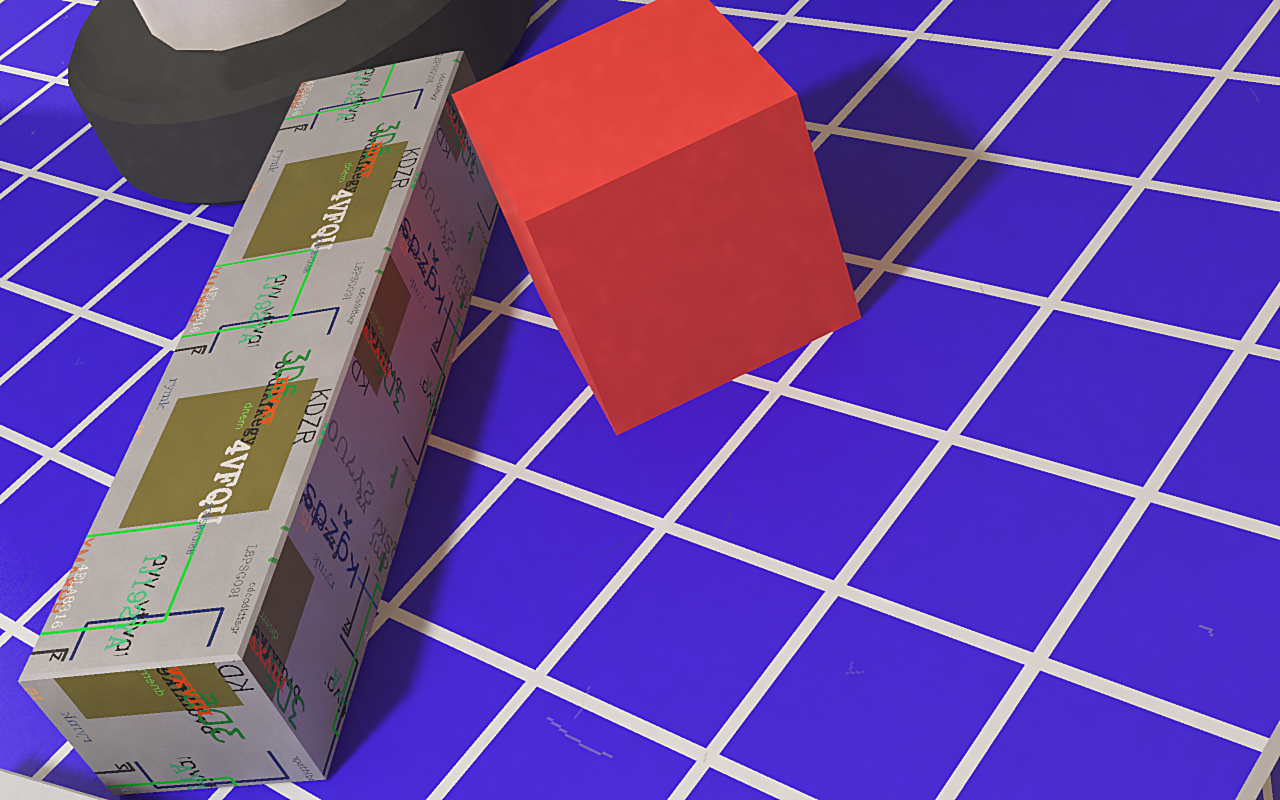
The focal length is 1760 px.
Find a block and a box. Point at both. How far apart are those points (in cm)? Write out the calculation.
Block: pixel (663, 204), depth ≈ 34.5 cm
Box: pixel (277, 451), depth ≈ 34.2 cm
Difference in the image plane ≈ 8.9 cm
Depth difference = 34.5 - 34.2 = 0.3 cm
Straight-line distance = sqrt(difference in the image plane^2 + depth difference^2) = sqrt(8.9^2 + 0.3^2) = 8.9 cm
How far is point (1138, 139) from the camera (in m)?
0.394
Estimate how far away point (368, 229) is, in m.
0.392
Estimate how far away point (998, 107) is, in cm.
41.9
